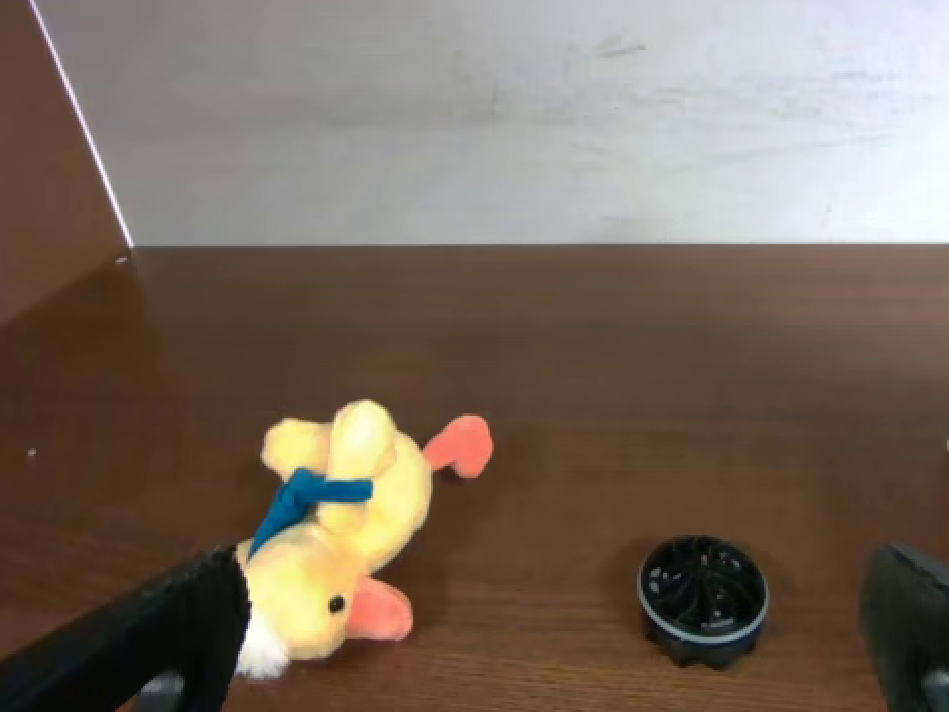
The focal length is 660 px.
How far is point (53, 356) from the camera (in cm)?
50.4
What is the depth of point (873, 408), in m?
0.393
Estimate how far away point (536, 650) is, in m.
0.270
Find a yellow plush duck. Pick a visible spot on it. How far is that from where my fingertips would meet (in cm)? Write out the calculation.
Where the fingertips would meet: at (553, 582), depth ≈ 9.5 cm
Yellow plush duck: at (351, 466), depth ≈ 27.7 cm
Forward = object depth - fingertip depth = 27.7 - 9.5 = 18.2 cm
Right of the fingertips ≈ -8.7 cm
Down from the fingertips ≈ 1.5 cm
Total distance = sqrt(forward^2 + right^2 + down^2) = sqrt(18.2^2 + (-8.7)^2 + 1.5^2) = 20.2 cm
